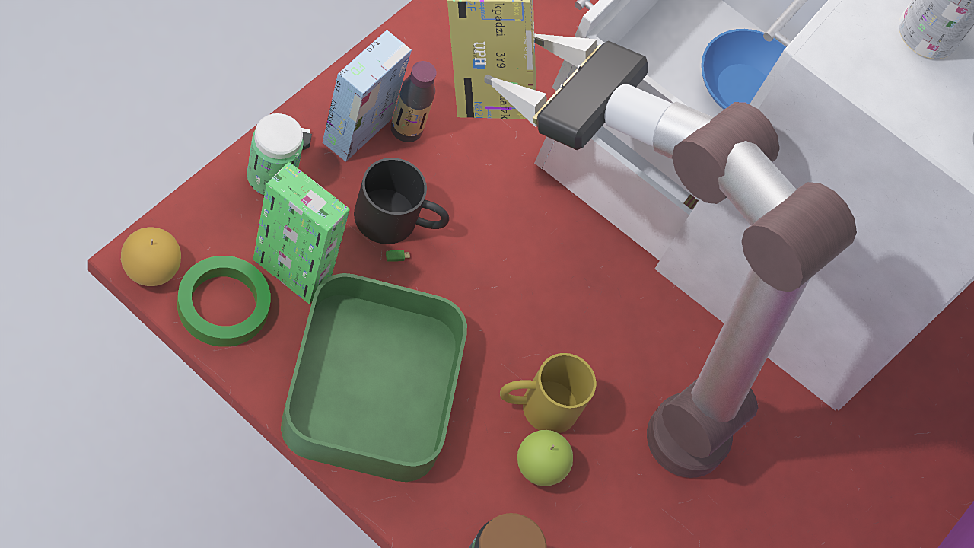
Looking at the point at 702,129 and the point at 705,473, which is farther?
the point at 705,473

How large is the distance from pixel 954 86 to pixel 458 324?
0.630 metres

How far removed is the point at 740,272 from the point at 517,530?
436mm

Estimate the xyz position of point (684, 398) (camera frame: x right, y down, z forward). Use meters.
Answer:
(0.225, 0.142, 1.906)

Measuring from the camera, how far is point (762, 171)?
5.434ft

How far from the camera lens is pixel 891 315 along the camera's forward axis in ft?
6.153

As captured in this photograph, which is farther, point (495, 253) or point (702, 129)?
point (495, 253)

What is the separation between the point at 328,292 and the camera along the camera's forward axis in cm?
198.5

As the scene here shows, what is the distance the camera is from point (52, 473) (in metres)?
2.618

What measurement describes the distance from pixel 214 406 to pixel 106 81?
0.639 m

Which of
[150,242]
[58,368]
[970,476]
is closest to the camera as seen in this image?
[150,242]

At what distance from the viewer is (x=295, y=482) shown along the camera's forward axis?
2691 mm

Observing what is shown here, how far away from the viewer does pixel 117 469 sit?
2641 mm

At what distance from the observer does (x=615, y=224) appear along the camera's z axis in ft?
6.954

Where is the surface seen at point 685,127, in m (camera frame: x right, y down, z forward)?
(0.205, -0.151, 1.722)

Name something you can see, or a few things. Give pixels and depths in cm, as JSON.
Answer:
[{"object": "bottle", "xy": [414, 103], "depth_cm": 204.1}, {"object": "box", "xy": [366, 95], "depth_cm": 196.7}]

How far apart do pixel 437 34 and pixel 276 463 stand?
2.753 ft

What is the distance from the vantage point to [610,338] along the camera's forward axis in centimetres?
205.6
